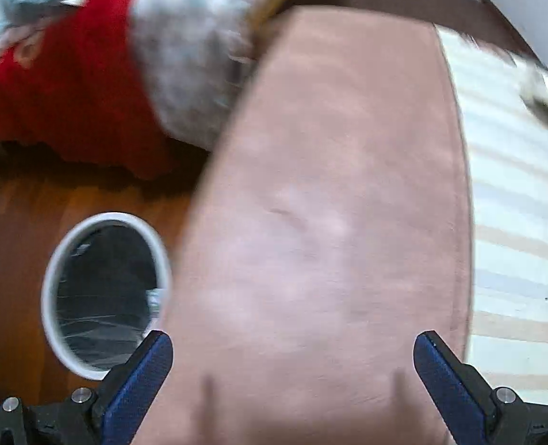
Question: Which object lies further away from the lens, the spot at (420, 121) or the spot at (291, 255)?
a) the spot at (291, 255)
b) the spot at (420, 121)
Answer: b

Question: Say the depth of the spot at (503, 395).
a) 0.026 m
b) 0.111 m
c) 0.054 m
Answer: c

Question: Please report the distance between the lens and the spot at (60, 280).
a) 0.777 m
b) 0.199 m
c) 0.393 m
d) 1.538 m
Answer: c

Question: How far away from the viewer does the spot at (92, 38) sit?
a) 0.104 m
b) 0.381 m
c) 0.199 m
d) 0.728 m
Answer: b

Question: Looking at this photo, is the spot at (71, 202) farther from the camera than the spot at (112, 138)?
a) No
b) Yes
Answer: b

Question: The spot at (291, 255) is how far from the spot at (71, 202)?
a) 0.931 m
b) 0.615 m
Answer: a

